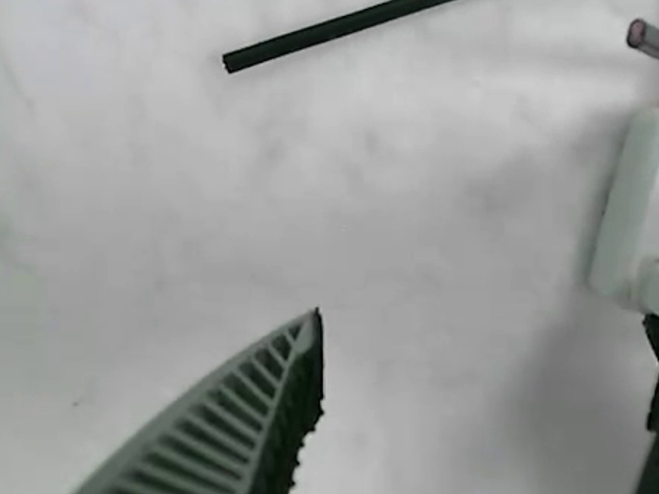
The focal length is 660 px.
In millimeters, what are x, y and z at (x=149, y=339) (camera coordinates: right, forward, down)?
(-50, 188, 26)

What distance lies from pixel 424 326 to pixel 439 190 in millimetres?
38

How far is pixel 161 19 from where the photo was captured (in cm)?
17.5

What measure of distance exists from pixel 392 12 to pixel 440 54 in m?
0.02

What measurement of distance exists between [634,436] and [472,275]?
6.4 cm

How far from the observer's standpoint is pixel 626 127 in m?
0.17

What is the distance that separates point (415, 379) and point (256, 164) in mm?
74

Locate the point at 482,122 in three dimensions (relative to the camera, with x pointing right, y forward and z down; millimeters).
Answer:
(41, 174, -34)

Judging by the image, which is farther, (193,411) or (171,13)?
(171,13)

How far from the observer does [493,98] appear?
0.17 metres

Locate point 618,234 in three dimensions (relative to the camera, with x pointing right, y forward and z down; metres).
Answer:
(0.074, 0.166, -0.003)

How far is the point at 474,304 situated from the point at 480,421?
3.3 centimetres

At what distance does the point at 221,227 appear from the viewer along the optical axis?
0.598 ft

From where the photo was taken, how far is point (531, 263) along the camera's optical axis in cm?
17.9

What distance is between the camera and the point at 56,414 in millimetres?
192

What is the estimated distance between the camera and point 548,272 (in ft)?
0.59

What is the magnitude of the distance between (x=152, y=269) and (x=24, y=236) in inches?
1.42

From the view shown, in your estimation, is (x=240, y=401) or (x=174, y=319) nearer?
(x=240, y=401)

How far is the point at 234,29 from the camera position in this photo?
0.17m

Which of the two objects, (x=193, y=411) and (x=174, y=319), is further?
(x=174, y=319)

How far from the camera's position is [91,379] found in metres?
0.19
